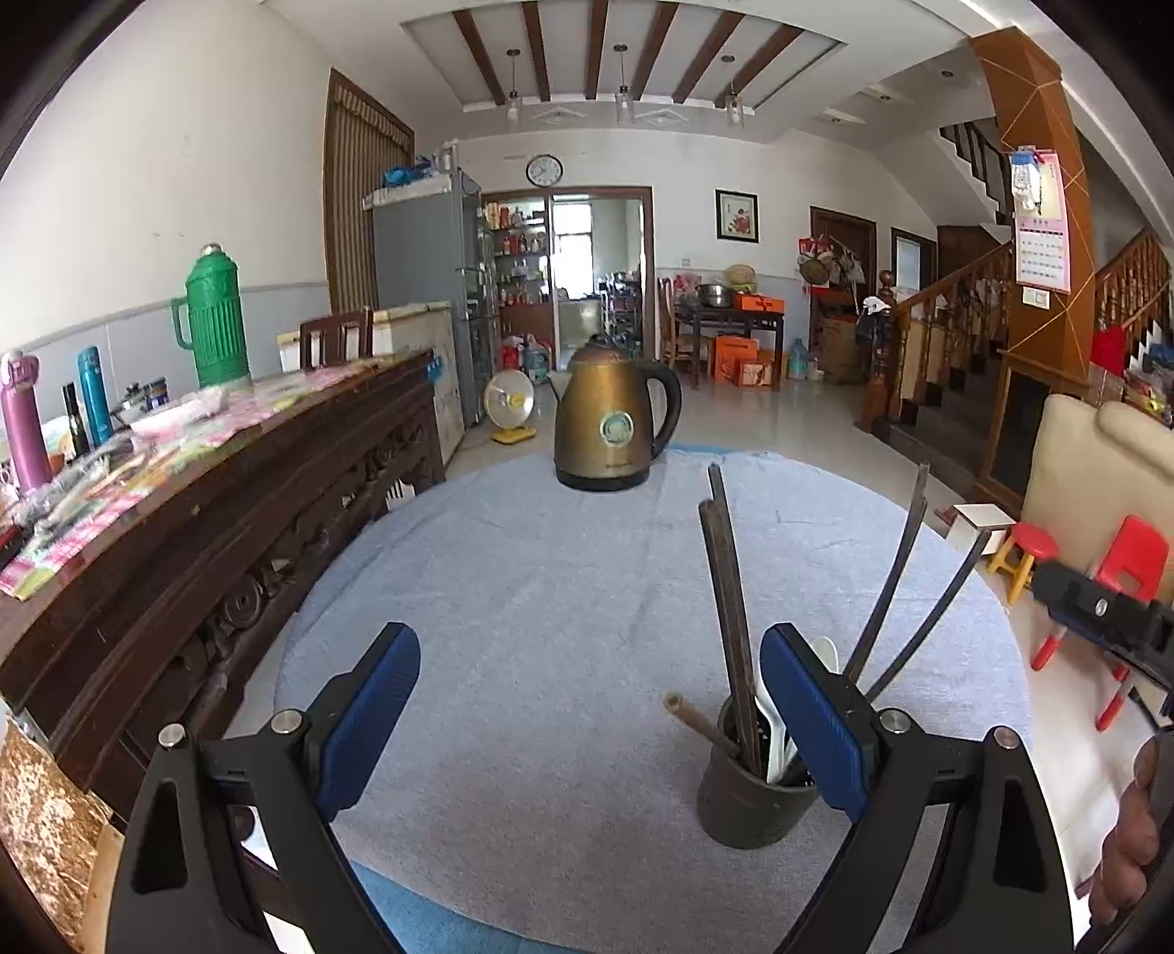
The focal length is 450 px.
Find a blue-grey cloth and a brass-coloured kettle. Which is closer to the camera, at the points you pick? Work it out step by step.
Blue-grey cloth: pixel (532, 793), depth ≈ 26.6 cm
Brass-coloured kettle: pixel (605, 445), depth ≈ 65.7 cm
Comparison: 26.6 < 65.7
Closer to the camera: blue-grey cloth
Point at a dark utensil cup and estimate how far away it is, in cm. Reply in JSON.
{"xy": [739, 809], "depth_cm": 19.3}
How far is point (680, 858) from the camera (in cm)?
21.6
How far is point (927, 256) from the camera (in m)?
3.871
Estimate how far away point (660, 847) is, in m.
0.224
